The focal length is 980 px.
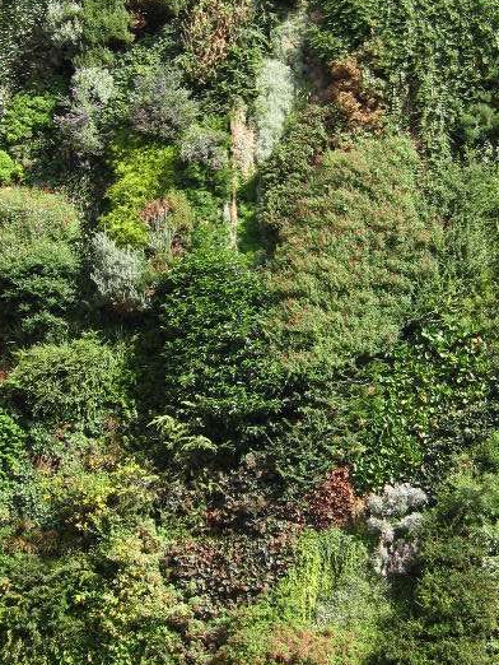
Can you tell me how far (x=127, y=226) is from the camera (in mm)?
13366

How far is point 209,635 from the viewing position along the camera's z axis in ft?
35.5

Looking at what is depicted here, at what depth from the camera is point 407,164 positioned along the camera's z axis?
41.1ft

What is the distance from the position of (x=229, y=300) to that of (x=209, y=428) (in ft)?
5.27

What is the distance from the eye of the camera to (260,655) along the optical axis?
9961mm

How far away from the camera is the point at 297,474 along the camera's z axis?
37.0 feet

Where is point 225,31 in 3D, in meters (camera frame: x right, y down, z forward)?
(-0.36, -4.54, 14.57)

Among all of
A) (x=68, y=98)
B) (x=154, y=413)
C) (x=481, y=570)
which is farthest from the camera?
(x=68, y=98)

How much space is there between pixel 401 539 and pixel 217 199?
5429mm

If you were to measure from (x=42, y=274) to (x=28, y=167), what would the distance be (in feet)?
8.54

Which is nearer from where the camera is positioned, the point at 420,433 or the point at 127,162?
the point at 420,433

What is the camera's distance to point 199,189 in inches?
539

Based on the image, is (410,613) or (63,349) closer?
(410,613)

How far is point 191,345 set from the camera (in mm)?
12103

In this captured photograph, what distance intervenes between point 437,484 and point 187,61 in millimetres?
7338

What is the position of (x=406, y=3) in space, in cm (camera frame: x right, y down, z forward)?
(215, -451, 1316)

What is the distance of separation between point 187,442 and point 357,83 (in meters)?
5.27

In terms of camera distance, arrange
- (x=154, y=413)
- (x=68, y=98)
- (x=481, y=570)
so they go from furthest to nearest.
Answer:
(x=68, y=98), (x=154, y=413), (x=481, y=570)

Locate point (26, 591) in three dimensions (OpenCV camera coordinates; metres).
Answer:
(-2.62, 3.02, 11.78)

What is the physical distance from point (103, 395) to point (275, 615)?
3.76 m

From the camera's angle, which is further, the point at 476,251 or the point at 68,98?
the point at 68,98

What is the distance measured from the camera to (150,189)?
1370 cm

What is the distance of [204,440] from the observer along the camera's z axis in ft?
38.2
